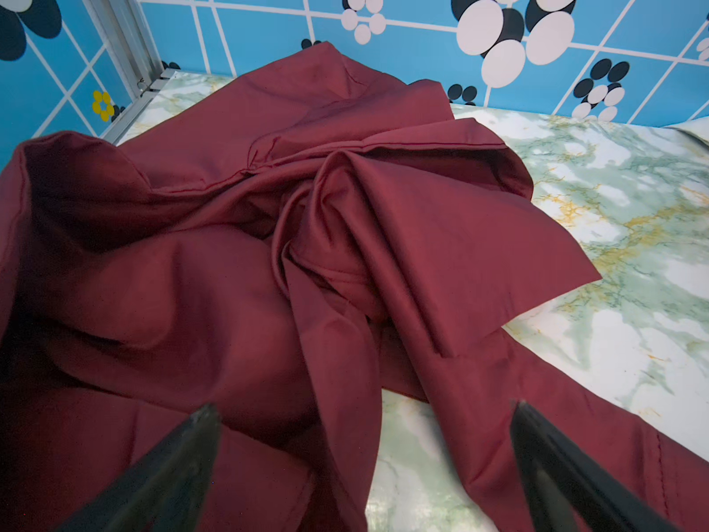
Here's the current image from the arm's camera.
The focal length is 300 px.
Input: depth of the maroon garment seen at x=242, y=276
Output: roughly 6.1 inches
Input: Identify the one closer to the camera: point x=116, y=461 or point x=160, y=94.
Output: point x=116, y=461
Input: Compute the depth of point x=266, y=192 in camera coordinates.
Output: roughly 7.1 inches
